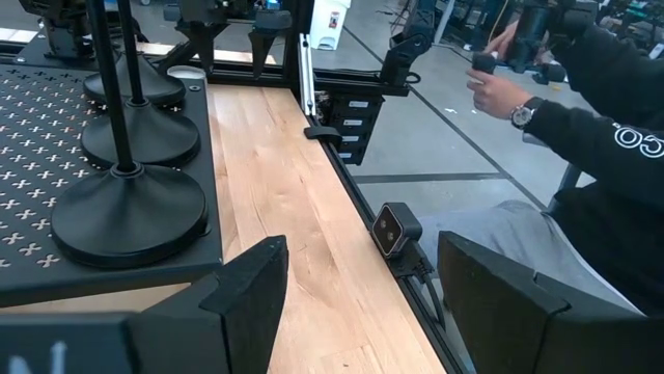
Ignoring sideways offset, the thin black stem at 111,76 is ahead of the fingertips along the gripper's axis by 0.042 meters.
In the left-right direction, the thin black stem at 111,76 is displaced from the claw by 0.098 meters left.
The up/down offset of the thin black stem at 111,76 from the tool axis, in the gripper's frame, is 0.053 meters up.
